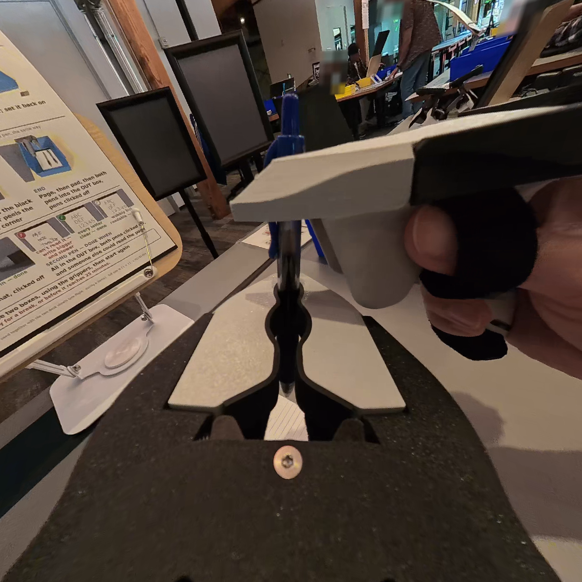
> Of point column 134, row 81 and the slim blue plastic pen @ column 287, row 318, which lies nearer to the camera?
The slim blue plastic pen @ column 287, row 318
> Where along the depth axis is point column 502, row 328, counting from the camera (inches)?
4.4 in
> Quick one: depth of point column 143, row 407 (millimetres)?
62 mm
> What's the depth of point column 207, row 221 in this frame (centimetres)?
315.7 cm
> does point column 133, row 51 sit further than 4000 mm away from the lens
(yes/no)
No
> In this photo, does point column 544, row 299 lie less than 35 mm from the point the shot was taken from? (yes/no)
No
